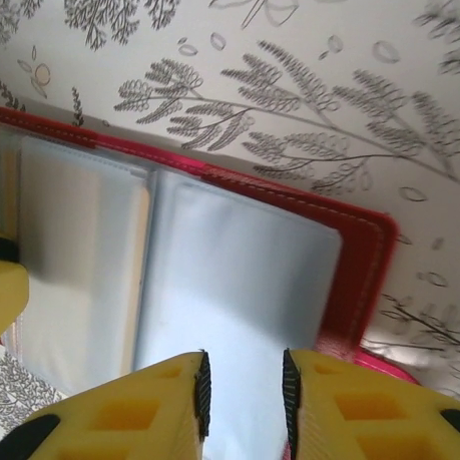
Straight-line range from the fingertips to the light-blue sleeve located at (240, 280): 1.1 in.
